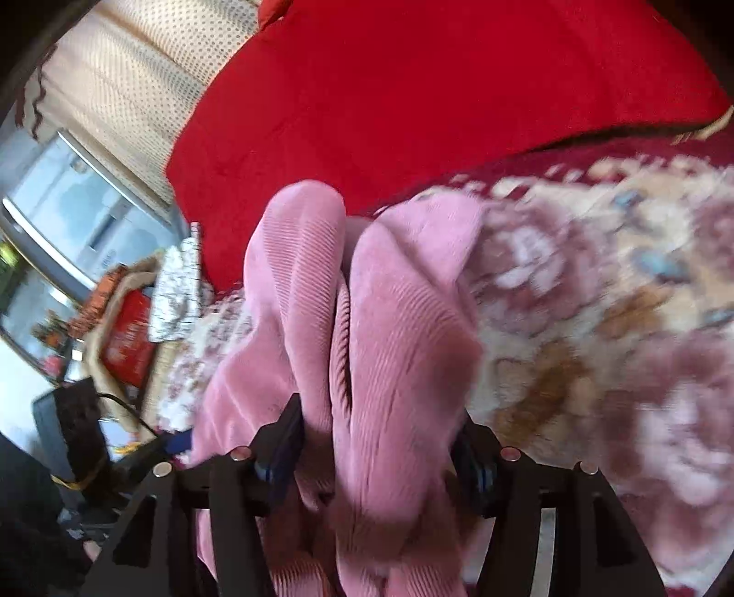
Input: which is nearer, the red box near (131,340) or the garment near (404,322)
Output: The garment.
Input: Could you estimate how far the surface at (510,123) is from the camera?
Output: Approximately 25.7 cm.
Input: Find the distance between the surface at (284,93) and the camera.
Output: Approximately 38.7 cm.
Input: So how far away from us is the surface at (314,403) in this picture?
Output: Approximately 9.4 cm.
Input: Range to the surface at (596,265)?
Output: Approximately 14.2 cm.
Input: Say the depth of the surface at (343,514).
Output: Approximately 7.8 cm.
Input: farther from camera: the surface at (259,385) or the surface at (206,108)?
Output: The surface at (206,108).
